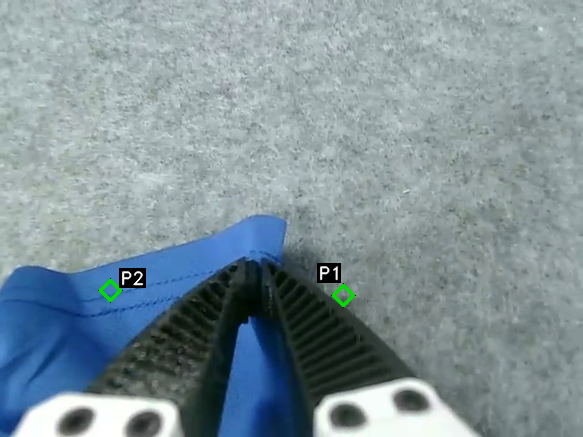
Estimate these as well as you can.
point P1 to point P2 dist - 7.8 cm.
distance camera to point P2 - 13.9 cm.
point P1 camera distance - 14.1 cm.
